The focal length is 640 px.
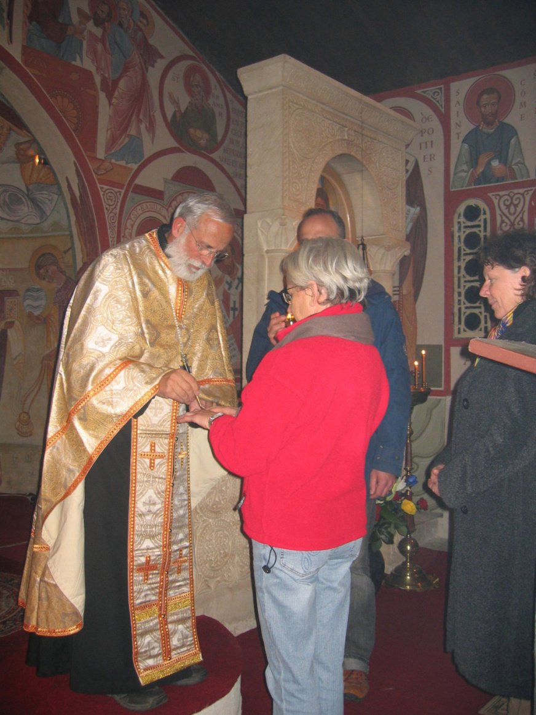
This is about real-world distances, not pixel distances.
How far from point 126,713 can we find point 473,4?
522cm

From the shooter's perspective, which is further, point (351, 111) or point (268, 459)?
point (351, 111)

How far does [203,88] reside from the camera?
22.6 feet

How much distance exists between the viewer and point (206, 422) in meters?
1.96

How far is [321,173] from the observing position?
3.86m

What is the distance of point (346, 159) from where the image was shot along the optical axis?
4156mm

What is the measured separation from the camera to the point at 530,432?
201cm

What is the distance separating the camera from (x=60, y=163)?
5.55 m

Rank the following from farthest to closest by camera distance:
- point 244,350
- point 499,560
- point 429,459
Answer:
point 429,459, point 244,350, point 499,560

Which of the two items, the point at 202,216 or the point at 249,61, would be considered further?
the point at 249,61

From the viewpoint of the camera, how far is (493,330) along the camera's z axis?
2.31 metres

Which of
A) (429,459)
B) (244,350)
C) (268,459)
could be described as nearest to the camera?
(268,459)

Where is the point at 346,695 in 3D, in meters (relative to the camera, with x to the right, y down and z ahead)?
(0.33, 1.43, 2.73)

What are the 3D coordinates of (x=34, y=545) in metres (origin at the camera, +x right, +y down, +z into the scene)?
(-0.83, 0.67, 2.29)

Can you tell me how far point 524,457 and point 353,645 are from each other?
50.1 inches

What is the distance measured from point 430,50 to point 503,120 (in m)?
0.85

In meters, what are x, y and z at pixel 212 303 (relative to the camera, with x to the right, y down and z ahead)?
(-0.24, -0.23, 2.80)

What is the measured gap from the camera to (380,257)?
4.34m

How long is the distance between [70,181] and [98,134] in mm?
497

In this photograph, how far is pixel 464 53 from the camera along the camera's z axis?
5.41 meters

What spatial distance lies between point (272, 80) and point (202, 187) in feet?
11.8

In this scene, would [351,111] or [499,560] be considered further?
[351,111]

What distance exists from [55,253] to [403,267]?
3.64 metres
